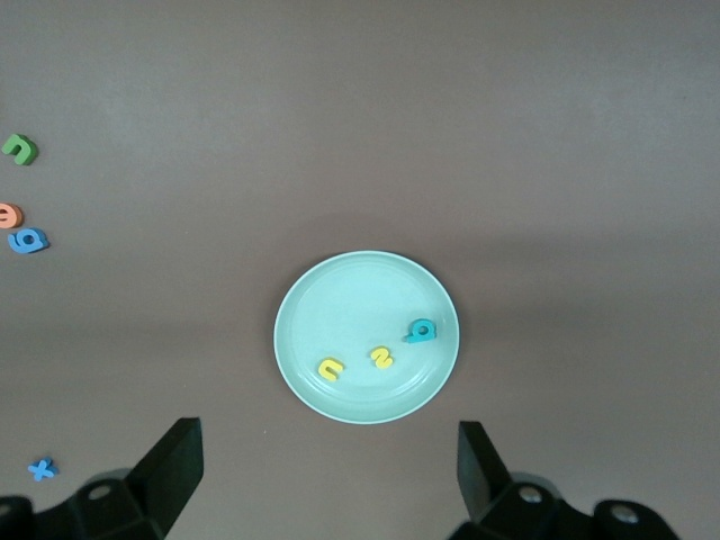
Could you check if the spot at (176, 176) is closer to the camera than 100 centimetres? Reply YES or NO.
YES
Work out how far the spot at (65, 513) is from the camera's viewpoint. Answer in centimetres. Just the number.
9.9
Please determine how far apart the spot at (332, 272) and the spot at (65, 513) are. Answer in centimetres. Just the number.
36.9
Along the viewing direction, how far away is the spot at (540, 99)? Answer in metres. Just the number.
0.434
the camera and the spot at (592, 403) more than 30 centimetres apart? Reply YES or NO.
YES
